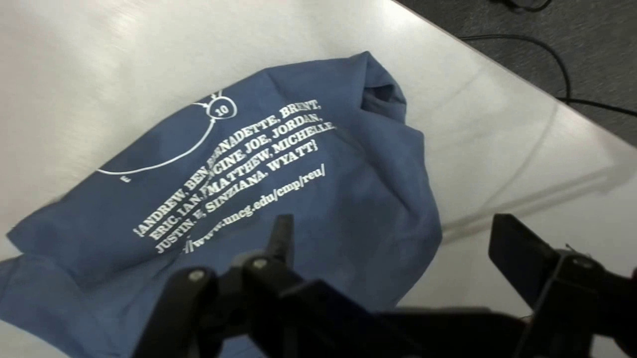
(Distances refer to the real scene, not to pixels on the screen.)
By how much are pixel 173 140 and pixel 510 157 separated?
37.9cm

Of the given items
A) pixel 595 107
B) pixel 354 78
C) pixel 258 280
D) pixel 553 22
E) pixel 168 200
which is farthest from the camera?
pixel 595 107

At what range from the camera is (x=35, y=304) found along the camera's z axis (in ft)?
1.342

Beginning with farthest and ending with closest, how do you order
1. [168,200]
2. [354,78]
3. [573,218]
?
[573,218] > [168,200] > [354,78]

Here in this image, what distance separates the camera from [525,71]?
3.710 feet

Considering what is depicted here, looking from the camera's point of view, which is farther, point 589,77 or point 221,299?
point 589,77

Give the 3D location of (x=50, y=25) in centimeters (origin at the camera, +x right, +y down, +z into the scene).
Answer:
(-25.0, -14.4, 33.9)

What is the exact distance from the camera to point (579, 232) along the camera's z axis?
47.5 centimetres

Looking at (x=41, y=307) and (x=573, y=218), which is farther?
(x=573, y=218)

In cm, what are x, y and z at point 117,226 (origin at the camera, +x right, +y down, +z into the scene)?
(-22.0, 5.0, 39.6)

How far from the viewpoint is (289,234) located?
13.8cm

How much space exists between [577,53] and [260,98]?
119.2 centimetres

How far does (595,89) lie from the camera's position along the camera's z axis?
117.6 cm

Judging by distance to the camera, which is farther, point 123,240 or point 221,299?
point 123,240

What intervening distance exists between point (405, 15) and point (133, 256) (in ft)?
1.287

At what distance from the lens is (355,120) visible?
349 millimetres

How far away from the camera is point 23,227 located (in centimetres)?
37.2

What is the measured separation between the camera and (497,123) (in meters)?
0.416

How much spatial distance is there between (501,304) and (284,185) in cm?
34.4

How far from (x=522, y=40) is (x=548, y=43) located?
85 mm

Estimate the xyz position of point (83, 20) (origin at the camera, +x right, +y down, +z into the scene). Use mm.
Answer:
(-220, -149, 341)

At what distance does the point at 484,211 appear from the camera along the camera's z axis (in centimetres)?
44.9

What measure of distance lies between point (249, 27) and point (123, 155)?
18.2 cm
